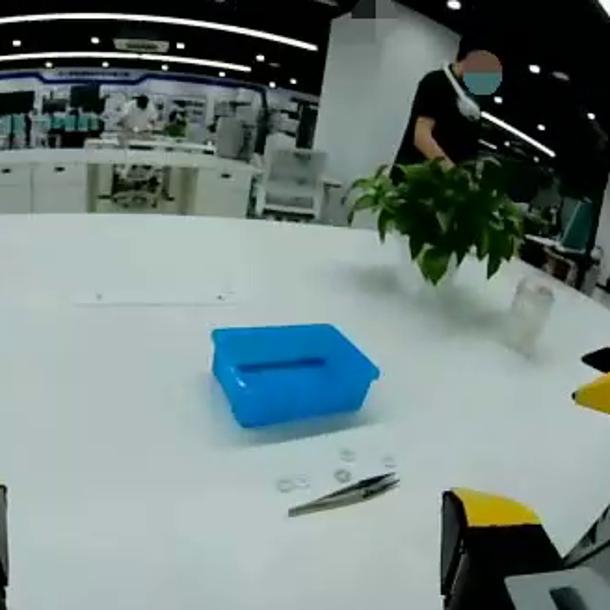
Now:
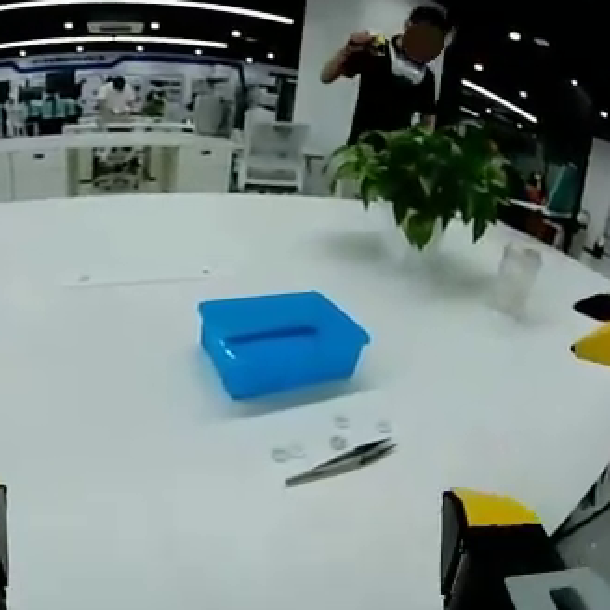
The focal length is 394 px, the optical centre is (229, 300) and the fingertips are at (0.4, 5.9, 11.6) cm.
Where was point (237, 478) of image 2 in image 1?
[240, 505]
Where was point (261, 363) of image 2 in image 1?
[271, 393]
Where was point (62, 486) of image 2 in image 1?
[65, 499]
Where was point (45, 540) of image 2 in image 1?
[47, 550]
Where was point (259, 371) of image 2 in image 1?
[268, 400]
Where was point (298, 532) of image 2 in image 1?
[299, 562]
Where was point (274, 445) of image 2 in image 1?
[279, 475]
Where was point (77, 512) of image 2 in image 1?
[79, 526]
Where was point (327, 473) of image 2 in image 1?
[331, 505]
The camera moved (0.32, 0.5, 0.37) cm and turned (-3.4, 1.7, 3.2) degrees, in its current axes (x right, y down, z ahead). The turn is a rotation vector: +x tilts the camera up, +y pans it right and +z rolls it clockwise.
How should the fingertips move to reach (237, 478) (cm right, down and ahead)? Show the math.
Match in image 1: (240, 505)
Lens distortion: too large to triangulate
Depth by eye: about 29.9 cm
Right of the camera: about 0.6 cm
Down from the camera: about 14.5 cm
From the fingertips = (right, down, depth) - fingertips = (0.6, 14.5, 29.9) - (0.4, 5.9, 11.6) = (0.2, 8.6, 18.3) cm
Is that point where the fingertips would close? no
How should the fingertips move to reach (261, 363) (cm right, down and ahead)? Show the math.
Match in image 1: (271, 393)
Lens distortion: small
Corrected for the turn = (271, 393) rotated by (3.4, -1.7, -3.2) degrees = (263, 366)
Disparity in y = 366 - 363 = 3 px, too small to triangulate
Depth by eye: about 37.2 cm
Right of the camera = (x - centre x) * depth / focal length = (261 - 229) * 37.2 / 394 = 3.0 cm
Down from the camera = (y - centre y) * depth / focal length = (363 - 300) * 37.2 / 394 = 5.9 cm
From the fingertips = (right, down, depth) - fingertips = (3.0, 5.9, 37.2) - (0.4, 5.9, 11.6) = (2.6, 0.0, 25.6) cm
Is that point where the fingertips would close? no
